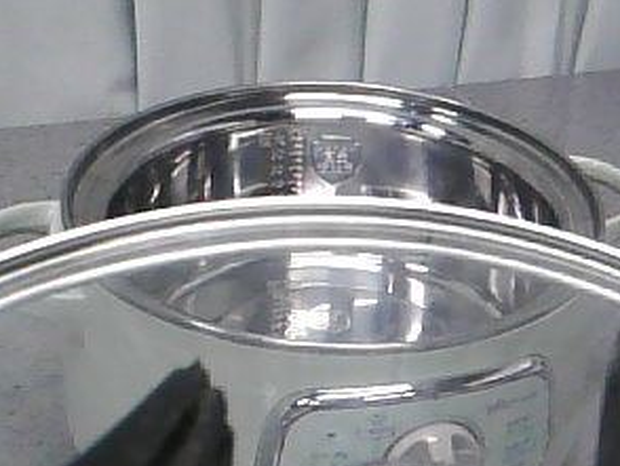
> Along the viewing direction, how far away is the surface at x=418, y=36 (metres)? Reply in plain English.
Along the camera's viewing axis, the surface at x=418, y=36 is 0.88 metres out.
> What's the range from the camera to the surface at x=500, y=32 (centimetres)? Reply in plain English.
The distance from the camera to the surface at x=500, y=32 is 91 centimetres.
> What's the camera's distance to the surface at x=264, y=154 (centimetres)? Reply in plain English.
Seen from the camera, the surface at x=264, y=154 lies at a depth of 55 centimetres.
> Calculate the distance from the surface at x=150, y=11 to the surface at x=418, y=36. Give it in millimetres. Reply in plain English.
In the real scene, the surface at x=150, y=11 and the surface at x=418, y=36 are separated by 231 millimetres, point to point.
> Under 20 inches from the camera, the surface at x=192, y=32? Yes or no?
no
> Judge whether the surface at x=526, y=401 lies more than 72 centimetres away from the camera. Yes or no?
no
